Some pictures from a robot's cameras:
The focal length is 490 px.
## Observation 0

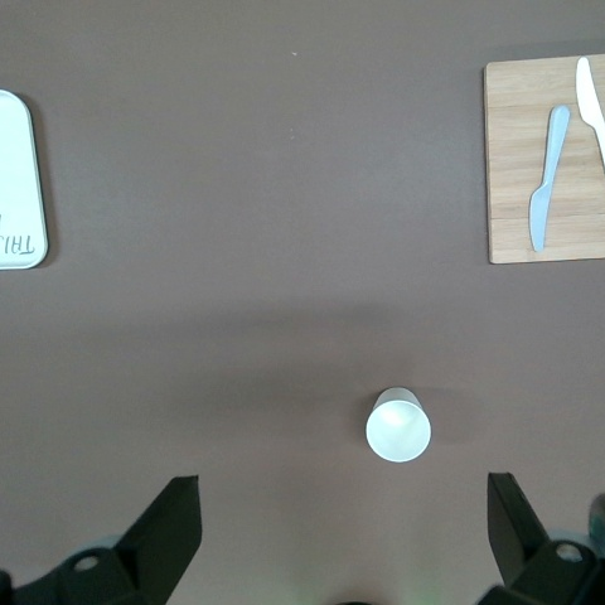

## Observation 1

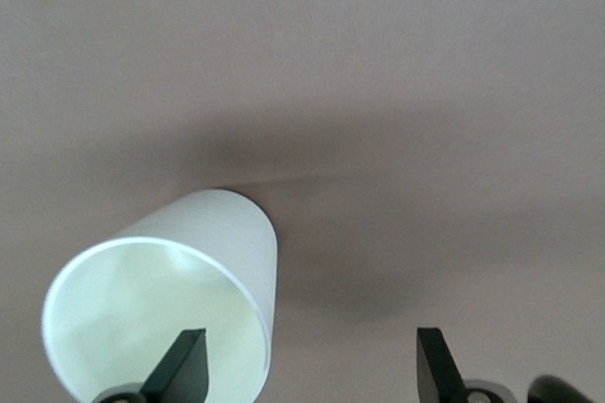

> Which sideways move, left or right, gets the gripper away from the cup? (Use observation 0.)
Left.
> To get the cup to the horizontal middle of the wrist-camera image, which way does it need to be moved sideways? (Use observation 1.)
Right.
